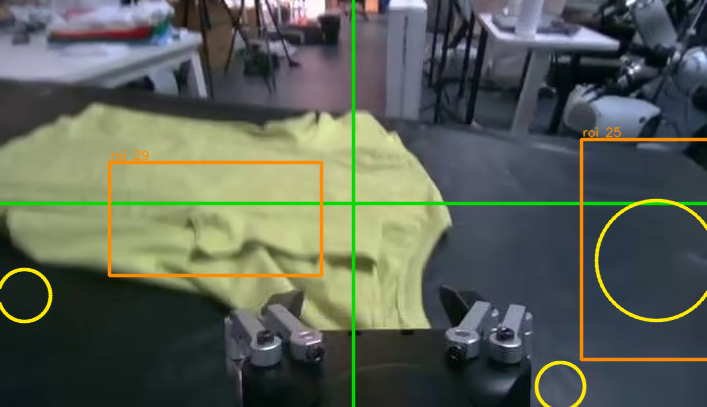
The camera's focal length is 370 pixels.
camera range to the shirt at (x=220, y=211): 372mm
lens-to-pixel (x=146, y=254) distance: 322mm
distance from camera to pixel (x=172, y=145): 500mm
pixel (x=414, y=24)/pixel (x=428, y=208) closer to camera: pixel (x=428, y=208)
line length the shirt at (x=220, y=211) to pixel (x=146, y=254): 79mm
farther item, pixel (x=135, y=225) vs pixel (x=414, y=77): pixel (x=414, y=77)
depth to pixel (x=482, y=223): 367mm
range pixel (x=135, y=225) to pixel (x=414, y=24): 1001mm
